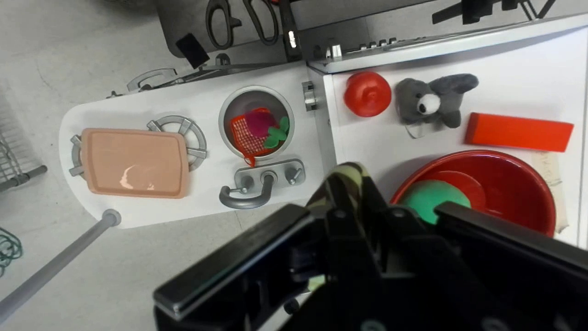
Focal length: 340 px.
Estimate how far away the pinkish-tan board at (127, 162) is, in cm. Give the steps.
Real size ≈ 23.1 cm
Endpoints: (81, 160), (188, 165)
Apparent size = √((188 − 81)² + (165 − 160)²) = 107 px
Distance = focal length × real size ÷ apparent size = 340 × 23.1 ÷ 107 = 73.4 cm
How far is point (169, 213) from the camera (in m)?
0.788
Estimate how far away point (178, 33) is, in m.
0.436
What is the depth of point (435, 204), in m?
0.307
